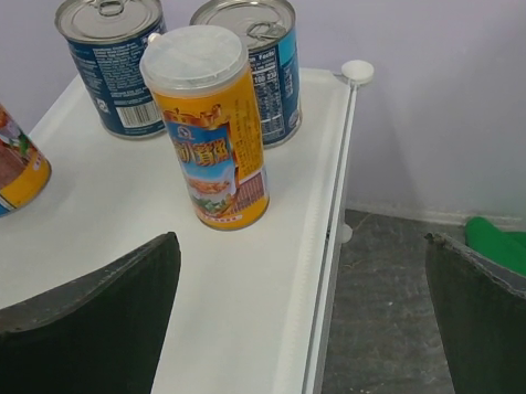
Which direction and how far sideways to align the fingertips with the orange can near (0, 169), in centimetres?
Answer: left by 20.3
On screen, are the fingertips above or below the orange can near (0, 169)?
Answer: Below.
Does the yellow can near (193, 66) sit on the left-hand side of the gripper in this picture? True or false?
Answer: True.
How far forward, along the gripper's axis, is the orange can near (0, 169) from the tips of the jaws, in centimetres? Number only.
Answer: 11.5
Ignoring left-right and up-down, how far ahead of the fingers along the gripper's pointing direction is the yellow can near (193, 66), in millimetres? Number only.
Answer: 138
